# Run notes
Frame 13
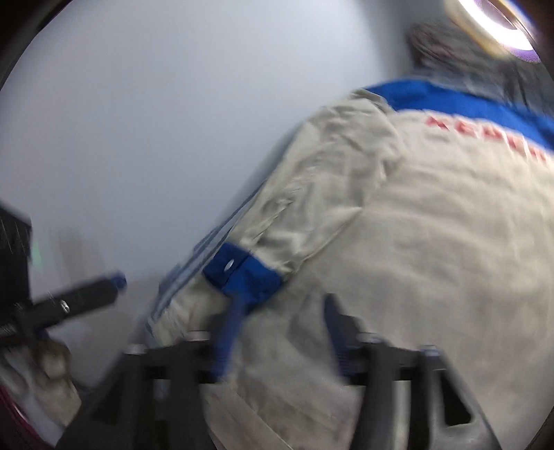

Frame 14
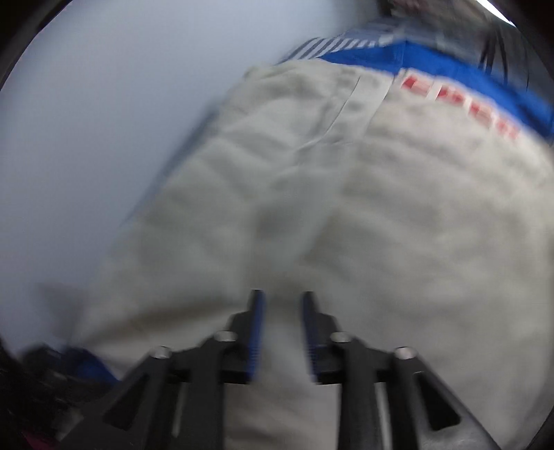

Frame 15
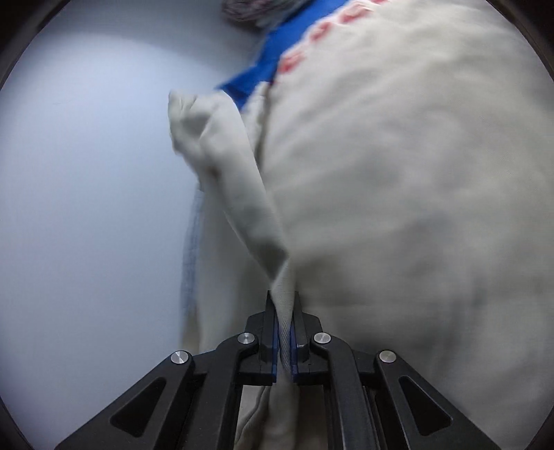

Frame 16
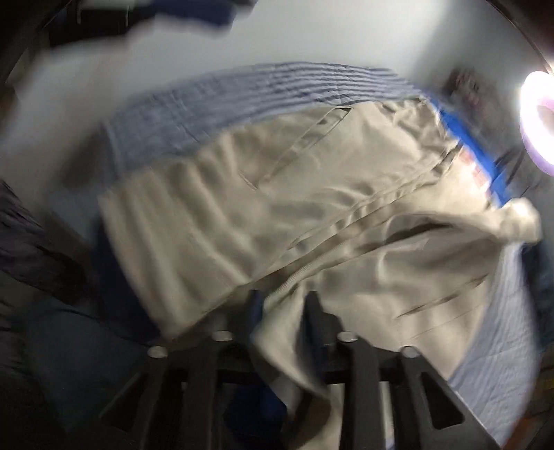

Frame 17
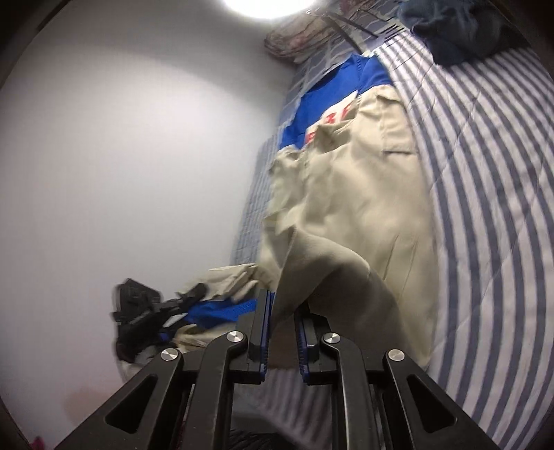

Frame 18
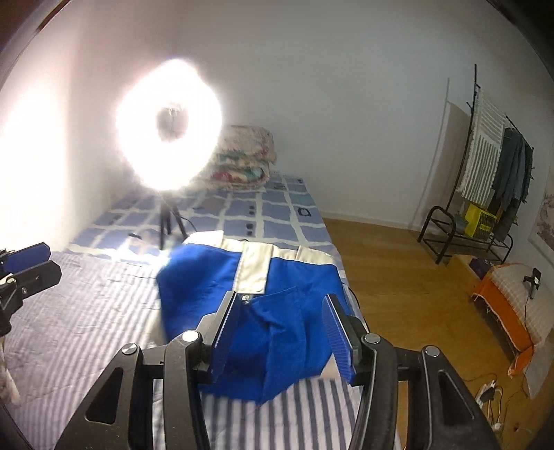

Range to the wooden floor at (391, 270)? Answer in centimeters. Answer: 125.2 centimeters
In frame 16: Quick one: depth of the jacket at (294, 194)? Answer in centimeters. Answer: 13.5 centimeters
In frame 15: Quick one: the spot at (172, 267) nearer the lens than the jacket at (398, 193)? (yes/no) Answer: no
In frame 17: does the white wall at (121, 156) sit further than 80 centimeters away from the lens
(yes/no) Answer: no
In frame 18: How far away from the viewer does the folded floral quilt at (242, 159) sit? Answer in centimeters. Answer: 98.0 centimeters
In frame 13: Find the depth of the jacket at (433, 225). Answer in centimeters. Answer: 15.2 centimeters
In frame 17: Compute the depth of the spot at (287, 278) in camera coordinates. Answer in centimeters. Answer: 10.7 centimeters
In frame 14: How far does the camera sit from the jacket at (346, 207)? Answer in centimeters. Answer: 16.0 centimeters
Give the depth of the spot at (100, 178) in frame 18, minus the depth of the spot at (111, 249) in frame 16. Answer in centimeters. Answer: 58.0 centimeters
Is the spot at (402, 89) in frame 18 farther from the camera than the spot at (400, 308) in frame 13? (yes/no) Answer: yes
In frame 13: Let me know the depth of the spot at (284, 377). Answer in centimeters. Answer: 12.8 centimeters
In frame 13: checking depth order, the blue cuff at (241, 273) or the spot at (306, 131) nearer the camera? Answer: the blue cuff at (241, 273)
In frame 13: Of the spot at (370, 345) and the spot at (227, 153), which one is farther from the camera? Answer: the spot at (227, 153)
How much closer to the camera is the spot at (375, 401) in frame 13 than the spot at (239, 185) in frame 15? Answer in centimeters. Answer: 7.2 centimeters
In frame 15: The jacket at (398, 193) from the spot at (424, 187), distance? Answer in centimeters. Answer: 1.2 centimeters
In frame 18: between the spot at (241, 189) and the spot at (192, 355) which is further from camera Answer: the spot at (241, 189)
